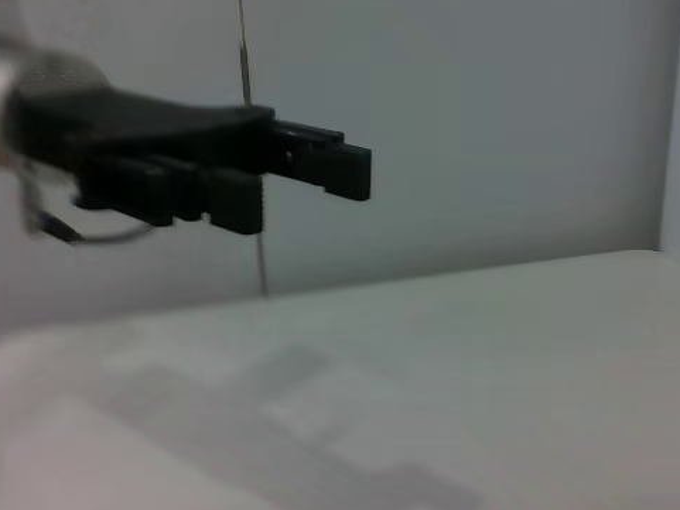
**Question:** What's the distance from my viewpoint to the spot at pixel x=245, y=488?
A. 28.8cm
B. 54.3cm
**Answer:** B. 54.3cm

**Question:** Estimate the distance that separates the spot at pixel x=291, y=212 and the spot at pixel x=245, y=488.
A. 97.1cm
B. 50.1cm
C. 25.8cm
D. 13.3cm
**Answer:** C. 25.8cm

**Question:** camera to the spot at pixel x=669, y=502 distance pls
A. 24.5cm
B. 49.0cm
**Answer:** B. 49.0cm

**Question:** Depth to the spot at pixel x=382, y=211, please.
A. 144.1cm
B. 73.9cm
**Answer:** B. 73.9cm

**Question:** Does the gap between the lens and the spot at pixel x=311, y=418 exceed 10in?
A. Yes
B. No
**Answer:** A. Yes

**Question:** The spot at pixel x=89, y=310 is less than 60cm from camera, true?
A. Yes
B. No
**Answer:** B. No

